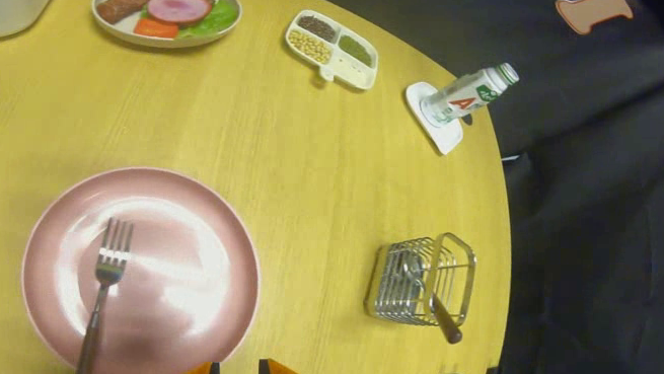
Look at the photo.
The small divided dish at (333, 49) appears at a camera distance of 0.499 m.
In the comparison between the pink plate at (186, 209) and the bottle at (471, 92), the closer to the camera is the pink plate.
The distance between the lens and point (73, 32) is 0.272 m.
